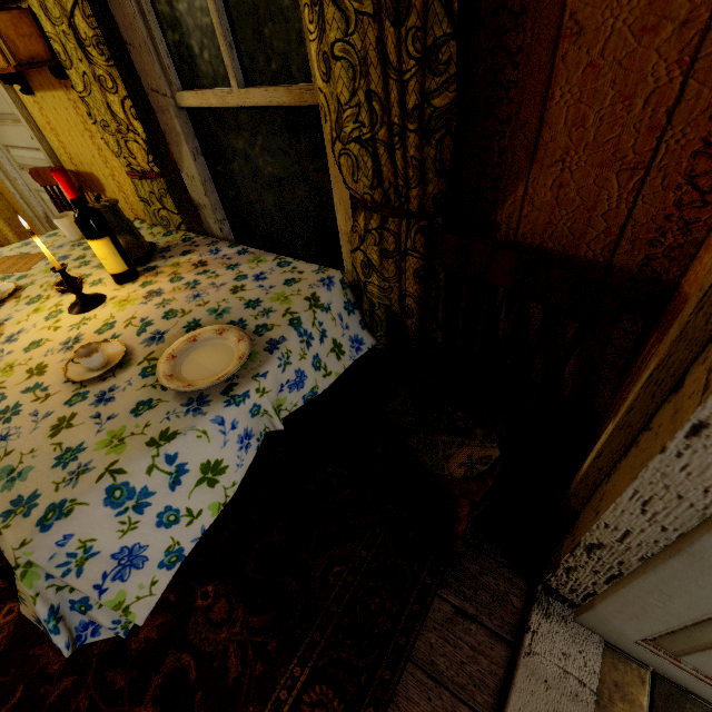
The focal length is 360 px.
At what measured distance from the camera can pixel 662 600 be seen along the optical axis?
0.88 metres

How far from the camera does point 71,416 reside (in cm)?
106

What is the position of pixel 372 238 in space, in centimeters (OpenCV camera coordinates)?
(6, -42, 127)

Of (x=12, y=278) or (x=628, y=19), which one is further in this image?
(x=12, y=278)

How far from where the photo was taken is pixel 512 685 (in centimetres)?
115

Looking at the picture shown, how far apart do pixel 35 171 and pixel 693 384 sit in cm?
367

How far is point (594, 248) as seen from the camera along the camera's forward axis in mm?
1041

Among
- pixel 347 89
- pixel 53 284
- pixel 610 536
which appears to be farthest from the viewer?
pixel 53 284

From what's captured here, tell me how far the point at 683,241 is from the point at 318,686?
1.75 m

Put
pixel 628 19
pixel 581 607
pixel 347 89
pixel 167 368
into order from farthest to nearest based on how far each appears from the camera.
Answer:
pixel 581 607
pixel 167 368
pixel 347 89
pixel 628 19

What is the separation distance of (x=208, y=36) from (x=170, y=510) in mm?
1691

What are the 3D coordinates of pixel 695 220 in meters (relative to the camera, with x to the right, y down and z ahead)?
(0.84, -0.33, 0.88)

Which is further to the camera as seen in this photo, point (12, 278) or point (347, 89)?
point (12, 278)

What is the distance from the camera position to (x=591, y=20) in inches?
30.2

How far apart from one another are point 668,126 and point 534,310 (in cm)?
59

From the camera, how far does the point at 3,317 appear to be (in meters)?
1.52

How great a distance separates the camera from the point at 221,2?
1.25 metres

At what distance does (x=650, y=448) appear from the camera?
702mm

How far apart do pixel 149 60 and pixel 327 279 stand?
121 centimetres

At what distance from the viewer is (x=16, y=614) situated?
4.86 feet

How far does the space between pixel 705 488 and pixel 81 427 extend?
1470 millimetres

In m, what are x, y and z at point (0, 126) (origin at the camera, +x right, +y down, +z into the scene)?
(-2.89, -1.87, 2.89)
